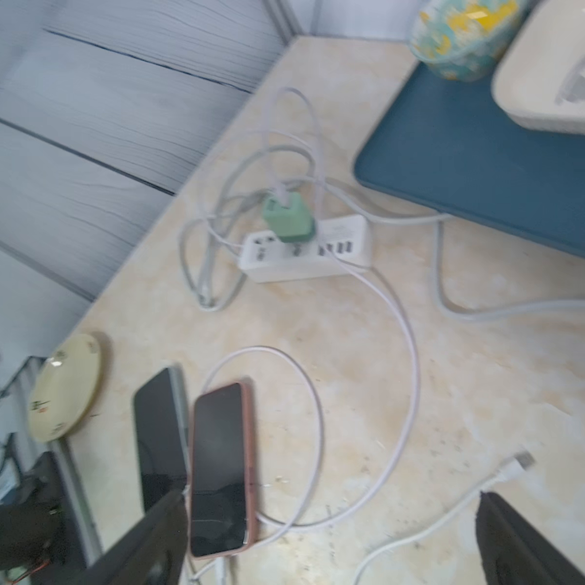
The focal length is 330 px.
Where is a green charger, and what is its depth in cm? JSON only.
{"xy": [289, 223], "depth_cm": 33.1}
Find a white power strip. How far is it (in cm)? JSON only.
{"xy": [307, 248], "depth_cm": 35.3}
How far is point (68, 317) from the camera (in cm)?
59.7
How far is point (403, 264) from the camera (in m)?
0.328
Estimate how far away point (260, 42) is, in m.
0.586
